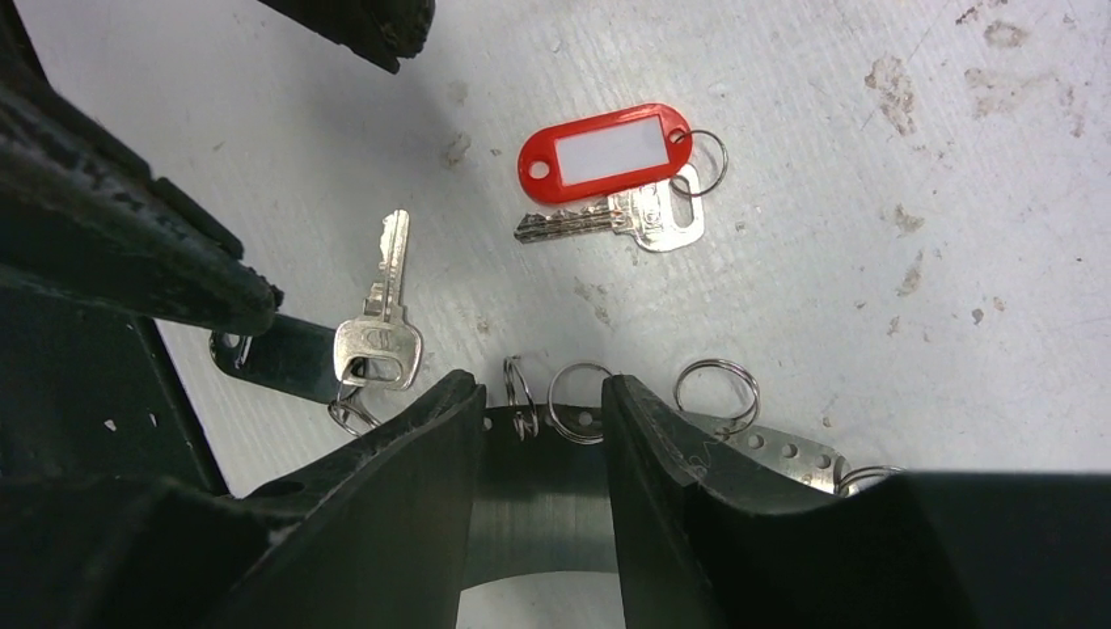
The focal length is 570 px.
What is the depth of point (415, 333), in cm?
16.8
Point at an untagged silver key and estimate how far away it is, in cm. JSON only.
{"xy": [376, 353], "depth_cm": 16.9}
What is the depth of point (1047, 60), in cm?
15.2
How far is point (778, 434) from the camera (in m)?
0.16
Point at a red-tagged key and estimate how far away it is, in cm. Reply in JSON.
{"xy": [607, 153], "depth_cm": 15.9}
